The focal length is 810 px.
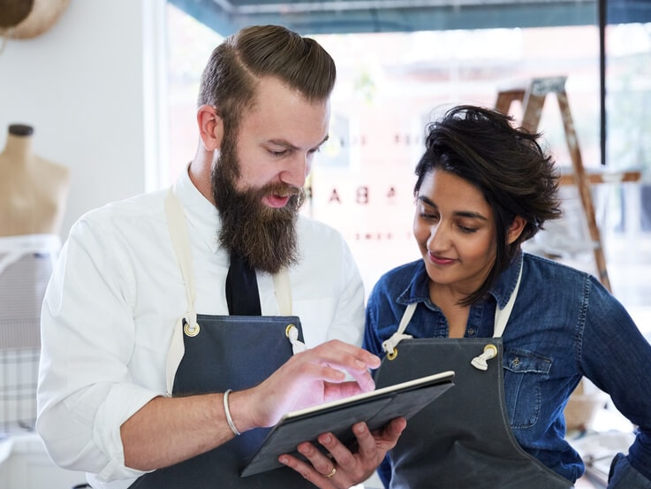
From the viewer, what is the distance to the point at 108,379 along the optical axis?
1487 millimetres

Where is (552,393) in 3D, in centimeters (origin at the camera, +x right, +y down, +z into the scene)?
(49, 32, 177)

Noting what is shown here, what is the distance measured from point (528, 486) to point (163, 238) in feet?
3.03

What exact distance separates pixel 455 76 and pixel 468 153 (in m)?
1.72

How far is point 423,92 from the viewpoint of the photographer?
3.41m

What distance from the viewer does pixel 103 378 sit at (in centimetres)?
148

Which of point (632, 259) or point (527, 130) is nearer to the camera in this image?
point (527, 130)

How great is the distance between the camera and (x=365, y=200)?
3407 millimetres

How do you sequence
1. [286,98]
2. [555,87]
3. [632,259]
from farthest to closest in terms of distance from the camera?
1. [632,259]
2. [555,87]
3. [286,98]

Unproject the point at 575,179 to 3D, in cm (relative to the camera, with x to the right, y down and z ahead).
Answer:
(87, -22, 282)

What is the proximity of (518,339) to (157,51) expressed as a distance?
2.14 m

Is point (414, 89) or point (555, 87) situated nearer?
point (555, 87)

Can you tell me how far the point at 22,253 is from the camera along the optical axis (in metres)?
2.83

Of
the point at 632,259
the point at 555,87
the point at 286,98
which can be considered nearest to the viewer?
the point at 286,98

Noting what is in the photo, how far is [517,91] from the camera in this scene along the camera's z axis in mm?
2869

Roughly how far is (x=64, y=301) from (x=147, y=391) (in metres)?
0.24

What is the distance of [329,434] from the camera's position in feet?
4.63

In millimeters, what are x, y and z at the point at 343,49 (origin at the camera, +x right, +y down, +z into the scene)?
(75, -827, 3433)

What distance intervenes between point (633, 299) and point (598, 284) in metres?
1.69

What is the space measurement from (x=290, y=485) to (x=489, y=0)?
2396mm

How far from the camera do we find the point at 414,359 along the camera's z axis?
1.79m

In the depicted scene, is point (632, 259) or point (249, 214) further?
point (632, 259)

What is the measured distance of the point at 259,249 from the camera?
5.58 ft
